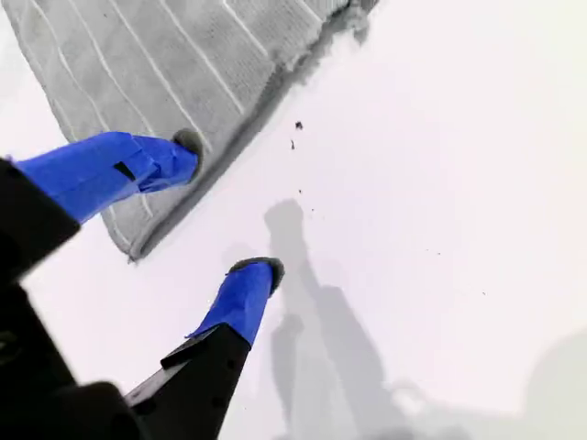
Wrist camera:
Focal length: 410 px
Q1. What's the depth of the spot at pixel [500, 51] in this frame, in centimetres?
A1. About 14.8 cm

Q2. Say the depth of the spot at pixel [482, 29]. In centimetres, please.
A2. About 15.2 cm

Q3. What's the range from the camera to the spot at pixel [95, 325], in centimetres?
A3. About 25.2 cm

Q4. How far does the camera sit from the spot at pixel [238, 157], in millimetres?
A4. About 212 mm

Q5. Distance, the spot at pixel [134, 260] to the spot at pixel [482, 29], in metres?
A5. About 0.209 m

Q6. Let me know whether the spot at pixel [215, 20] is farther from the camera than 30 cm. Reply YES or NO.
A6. NO

